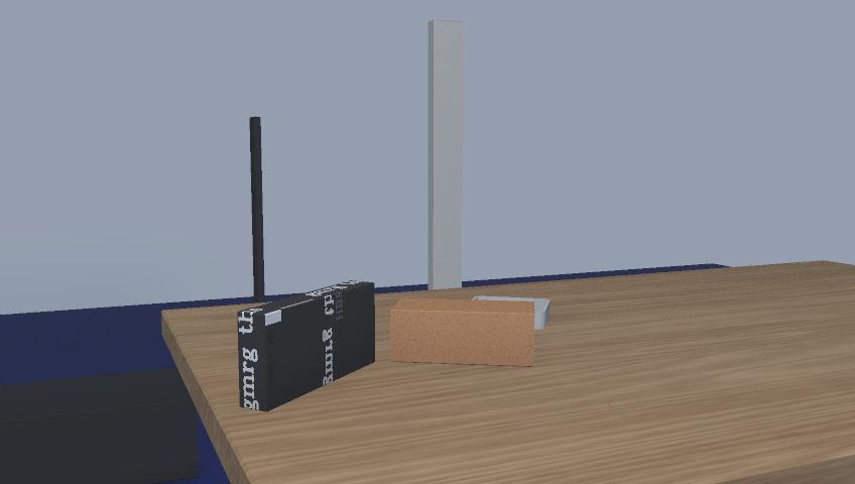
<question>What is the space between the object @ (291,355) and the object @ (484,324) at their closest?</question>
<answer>0.5 inches</answer>
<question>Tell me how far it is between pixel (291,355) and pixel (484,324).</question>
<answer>6.8 inches</answer>
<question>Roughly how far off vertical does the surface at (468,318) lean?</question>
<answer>1 degree</answer>
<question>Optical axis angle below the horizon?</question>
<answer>7 degrees</answer>
